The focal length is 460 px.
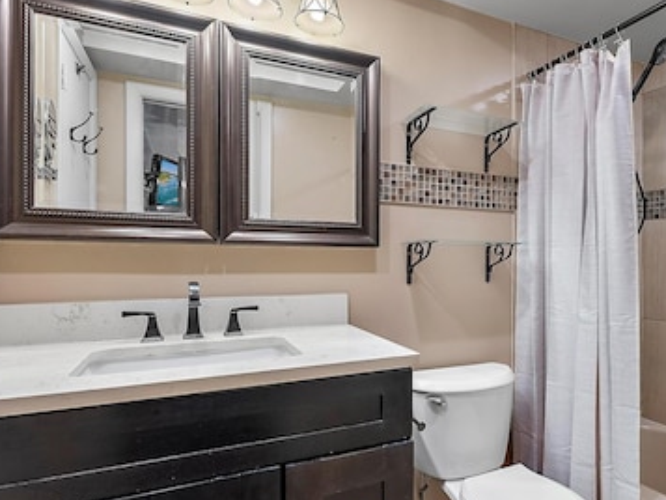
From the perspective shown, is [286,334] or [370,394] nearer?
[370,394]

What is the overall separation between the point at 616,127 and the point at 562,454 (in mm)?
1193

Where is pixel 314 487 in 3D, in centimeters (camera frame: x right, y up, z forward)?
(-3, -55, 107)

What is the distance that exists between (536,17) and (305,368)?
5.88 feet

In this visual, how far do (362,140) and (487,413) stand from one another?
3.53ft

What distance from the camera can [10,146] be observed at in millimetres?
1417

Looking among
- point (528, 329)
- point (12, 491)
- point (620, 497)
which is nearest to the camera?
point (12, 491)

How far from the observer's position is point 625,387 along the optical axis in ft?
4.36

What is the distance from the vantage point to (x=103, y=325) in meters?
1.49

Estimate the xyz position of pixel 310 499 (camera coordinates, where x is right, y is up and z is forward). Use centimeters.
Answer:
(-4, -58, 106)

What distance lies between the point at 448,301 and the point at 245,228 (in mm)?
849

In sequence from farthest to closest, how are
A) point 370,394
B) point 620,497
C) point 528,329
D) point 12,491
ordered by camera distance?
point 528,329, point 620,497, point 370,394, point 12,491

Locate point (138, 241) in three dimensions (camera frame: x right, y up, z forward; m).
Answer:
(-0.55, 0.02, 1.50)

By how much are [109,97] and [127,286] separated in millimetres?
562

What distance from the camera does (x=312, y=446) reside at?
1.08m

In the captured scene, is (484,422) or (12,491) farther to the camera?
(484,422)

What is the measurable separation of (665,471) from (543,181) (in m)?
1.49

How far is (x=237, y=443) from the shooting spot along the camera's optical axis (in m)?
1.04

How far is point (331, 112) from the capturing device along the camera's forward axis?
1685 millimetres

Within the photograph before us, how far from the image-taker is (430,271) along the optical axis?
5.94 feet

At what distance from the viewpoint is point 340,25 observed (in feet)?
5.63

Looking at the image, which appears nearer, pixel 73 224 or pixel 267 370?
pixel 267 370

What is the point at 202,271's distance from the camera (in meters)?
1.58
